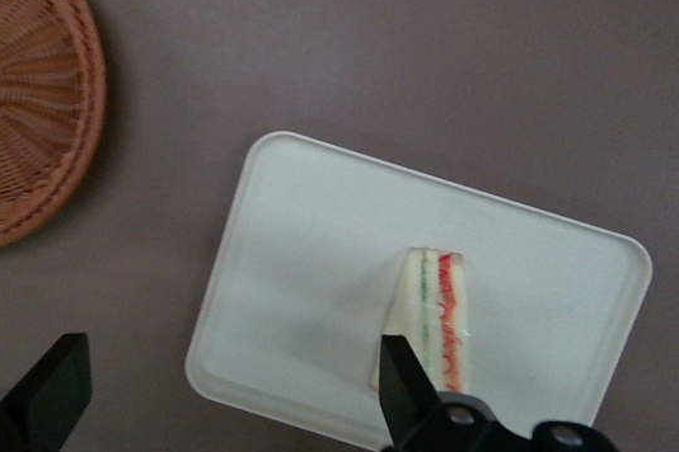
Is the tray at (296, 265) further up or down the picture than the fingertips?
up

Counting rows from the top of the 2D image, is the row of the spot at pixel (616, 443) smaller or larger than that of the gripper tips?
larger

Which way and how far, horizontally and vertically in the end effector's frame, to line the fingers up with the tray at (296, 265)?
3 centimeters to the right, 7 centimeters down

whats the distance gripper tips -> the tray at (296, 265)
about 30 centimeters

